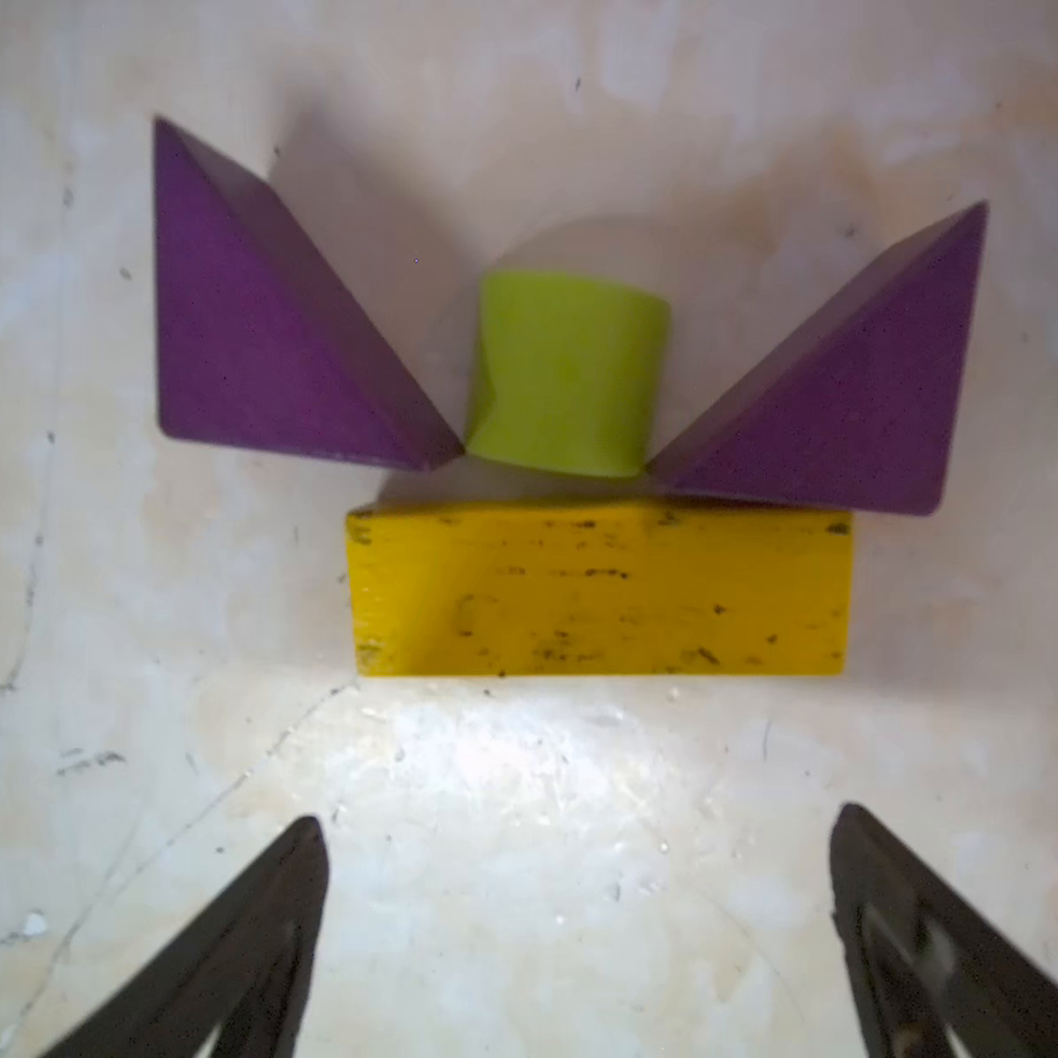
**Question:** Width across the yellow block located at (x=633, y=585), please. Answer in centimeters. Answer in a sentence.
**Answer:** In reality, the yellow block located at (x=633, y=585) is 3.0 centimeters wide.

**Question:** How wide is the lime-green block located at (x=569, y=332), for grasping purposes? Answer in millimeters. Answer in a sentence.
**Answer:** The real width of the lime-green block located at (x=569, y=332) is roughly 33 millimeters.

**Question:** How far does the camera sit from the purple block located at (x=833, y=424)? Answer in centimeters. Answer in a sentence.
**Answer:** The purple block located at (x=833, y=424) is at a depth of 9.1 centimeters.

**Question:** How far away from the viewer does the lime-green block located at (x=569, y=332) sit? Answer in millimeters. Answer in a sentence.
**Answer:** From the lens, the lime-green block located at (x=569, y=332) is about 100 millimeters away.

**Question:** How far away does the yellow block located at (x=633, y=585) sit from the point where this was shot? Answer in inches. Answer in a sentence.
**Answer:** The distance from the camera to the yellow block located at (x=633, y=585) is 4.3 inches.

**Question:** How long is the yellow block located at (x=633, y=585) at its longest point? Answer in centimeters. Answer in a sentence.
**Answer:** Based on the photo, the length of the yellow block located at (x=633, y=585) is estimated at 9.2 centimeters.

